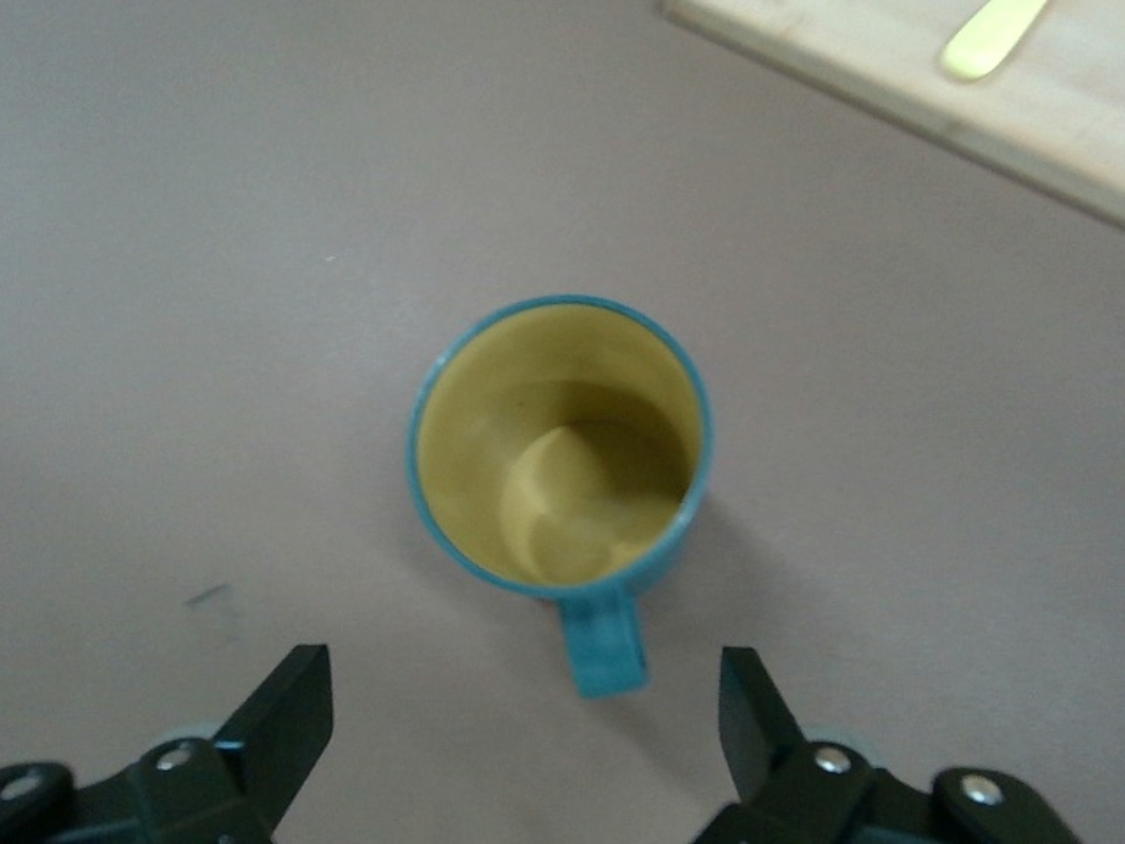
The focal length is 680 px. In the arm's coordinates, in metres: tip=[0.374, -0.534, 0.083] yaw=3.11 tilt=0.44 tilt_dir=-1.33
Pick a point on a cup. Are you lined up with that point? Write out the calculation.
Cup: at (563, 449)
Going straight down, the gripper lands at: (573, 680)
Offset right in the image: about -0.003 m
Offset up in the image: about 0.088 m
Image right, in the arm's axes = (cos(yaw), sin(yaw)) = (cos(3.11), sin(3.11)) = (-1.000, 0.032)
Image up, in the arm's axes = (-sin(yaw), cos(yaw)) = (-0.032, -1.000)
Move = offset right * image right + offset up * image up = -0.003 * (-1.000, 0.032) + 0.088 * (-0.032, -1.000) = (0.000, -0.088) m
New position = tip + move = (0.374, -0.534) + (0.000, -0.088) = (0.374, -0.622) m
Length of the move = sqrt(0.000^2 + (-0.088)^2) = 0.088 m
Lined up (within 0.02 m)? 0.088 >= 0.02, so no
